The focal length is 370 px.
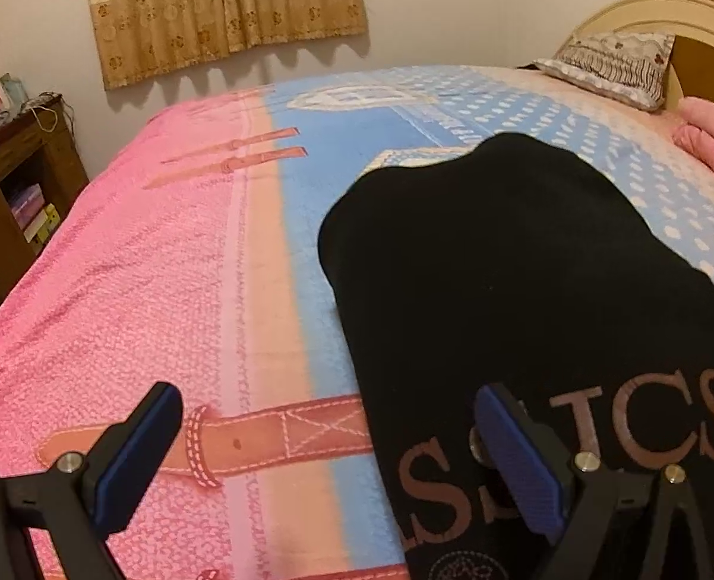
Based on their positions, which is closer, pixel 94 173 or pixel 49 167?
pixel 49 167

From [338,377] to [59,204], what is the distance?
2.125 metres

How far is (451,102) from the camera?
2.613 ft

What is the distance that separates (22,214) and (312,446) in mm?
1875

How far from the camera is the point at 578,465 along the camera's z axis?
0.216 ft

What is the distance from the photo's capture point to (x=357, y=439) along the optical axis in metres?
0.210

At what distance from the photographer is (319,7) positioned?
1.541m

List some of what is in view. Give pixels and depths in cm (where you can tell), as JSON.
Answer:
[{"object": "black garment", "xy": [515, 295]}, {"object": "bed", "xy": [129, 295], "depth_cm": 32.1}]

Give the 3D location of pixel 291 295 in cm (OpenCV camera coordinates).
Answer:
(-5.7, 0.5, 31.3)

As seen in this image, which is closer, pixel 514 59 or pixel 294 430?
pixel 294 430

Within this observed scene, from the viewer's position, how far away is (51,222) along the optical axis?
55.06 inches

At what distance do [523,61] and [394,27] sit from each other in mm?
822

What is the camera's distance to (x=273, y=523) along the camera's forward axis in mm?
170

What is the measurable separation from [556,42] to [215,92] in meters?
1.963

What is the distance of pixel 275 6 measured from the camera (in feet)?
4.872

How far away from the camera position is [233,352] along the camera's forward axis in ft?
0.870

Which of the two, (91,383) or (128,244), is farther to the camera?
(128,244)

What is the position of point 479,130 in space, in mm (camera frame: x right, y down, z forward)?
(247, -312, 637)
